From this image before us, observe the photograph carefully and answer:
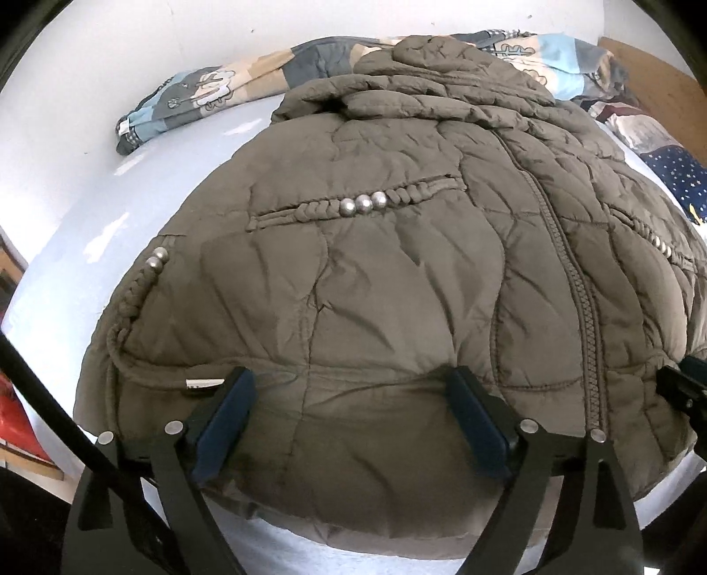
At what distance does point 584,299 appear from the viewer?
0.096 m

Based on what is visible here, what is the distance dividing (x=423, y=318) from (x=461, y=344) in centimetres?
1.9

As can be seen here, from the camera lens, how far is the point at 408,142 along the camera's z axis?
0.186 meters

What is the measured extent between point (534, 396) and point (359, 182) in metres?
0.148

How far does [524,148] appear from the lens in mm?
183

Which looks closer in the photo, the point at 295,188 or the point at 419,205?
the point at 419,205

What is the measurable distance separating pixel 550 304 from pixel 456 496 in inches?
3.50

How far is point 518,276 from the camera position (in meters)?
0.109

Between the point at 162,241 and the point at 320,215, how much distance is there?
10.6 centimetres

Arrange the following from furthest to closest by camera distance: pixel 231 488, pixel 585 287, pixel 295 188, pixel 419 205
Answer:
pixel 295 188 → pixel 419 205 → pixel 585 287 → pixel 231 488

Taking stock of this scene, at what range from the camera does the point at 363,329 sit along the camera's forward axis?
0.351 feet

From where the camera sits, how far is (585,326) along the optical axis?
3.51 inches

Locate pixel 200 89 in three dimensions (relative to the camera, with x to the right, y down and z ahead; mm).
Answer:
(-442, -603, 528)

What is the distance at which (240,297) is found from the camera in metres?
0.119

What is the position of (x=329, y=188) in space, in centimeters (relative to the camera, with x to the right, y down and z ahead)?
(-1.4, -6.6, 15.8)

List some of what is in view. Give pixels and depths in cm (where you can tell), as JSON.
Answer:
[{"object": "zip", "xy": [576, 286], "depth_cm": 10.1}, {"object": "pale blue bed sheet", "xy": [88, 212]}, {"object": "patterned blanket", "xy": [208, 87], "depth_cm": 52.6}, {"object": "brown padded coat", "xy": [375, 282], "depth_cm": 11.8}]

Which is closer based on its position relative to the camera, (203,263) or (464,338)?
(464,338)

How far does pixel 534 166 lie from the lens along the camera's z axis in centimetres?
16.3
